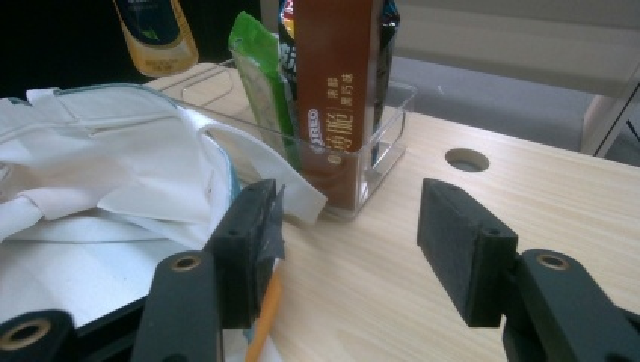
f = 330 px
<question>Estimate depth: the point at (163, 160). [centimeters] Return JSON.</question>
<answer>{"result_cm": 30.9}</answer>
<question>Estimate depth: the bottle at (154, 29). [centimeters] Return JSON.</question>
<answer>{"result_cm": 27.9}</answer>
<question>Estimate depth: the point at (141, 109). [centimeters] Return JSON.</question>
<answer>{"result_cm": 23.3}</answer>
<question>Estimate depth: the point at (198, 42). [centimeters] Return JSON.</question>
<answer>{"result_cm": 142.6}</answer>
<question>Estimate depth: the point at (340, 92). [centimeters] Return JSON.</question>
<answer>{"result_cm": 24.2}</answer>
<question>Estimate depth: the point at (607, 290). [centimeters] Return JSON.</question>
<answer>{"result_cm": 24.8}</answer>
